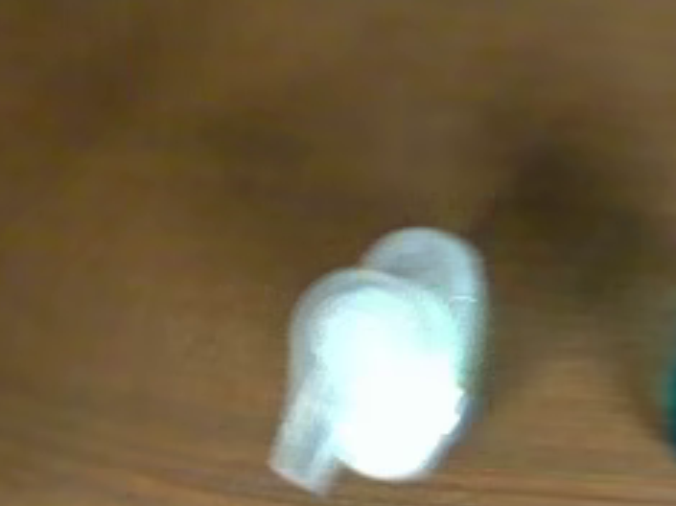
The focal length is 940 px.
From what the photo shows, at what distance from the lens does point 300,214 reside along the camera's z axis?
1.400 feet

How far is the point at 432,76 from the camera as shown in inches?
16.66

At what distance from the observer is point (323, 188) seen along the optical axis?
1.398 feet

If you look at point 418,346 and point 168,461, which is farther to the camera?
point 168,461

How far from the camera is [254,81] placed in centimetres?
44.2

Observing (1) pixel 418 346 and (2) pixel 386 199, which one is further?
(2) pixel 386 199

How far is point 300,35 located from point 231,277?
0.379 ft

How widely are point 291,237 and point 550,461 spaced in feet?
0.49

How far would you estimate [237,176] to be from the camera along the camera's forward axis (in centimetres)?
43.6

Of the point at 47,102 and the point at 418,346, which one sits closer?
the point at 418,346

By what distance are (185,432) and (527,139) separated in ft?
0.65

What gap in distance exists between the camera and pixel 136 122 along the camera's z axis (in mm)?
452

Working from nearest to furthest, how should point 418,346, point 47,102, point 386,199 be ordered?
1. point 418,346
2. point 386,199
3. point 47,102

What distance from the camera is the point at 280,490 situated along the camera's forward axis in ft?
1.34

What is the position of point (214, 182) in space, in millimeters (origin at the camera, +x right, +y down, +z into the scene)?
(-54, -32, 439)

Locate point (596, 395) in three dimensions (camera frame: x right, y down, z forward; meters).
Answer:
(0.110, 0.060, 0.384)

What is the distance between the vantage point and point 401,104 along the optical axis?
0.42 meters

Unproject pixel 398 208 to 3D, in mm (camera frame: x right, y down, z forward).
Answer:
(28, -20, 417)

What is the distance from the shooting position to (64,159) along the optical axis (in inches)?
17.99

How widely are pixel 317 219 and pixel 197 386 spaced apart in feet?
0.29

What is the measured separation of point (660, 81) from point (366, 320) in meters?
0.21

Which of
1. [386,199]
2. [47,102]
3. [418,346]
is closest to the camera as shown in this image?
[418,346]

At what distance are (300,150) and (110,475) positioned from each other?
164 mm
